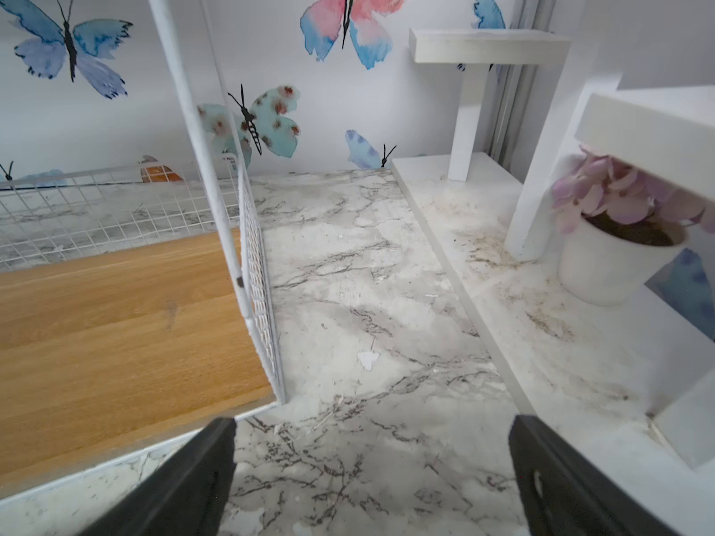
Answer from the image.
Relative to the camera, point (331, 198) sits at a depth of 38.9 cm.
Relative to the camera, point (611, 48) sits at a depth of 17.3 cm.
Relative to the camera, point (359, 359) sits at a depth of 21.1 cm.
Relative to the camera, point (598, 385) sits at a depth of 18.3 cm.
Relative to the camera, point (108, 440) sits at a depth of 16.3 cm.
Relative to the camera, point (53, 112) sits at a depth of 39.9 cm.
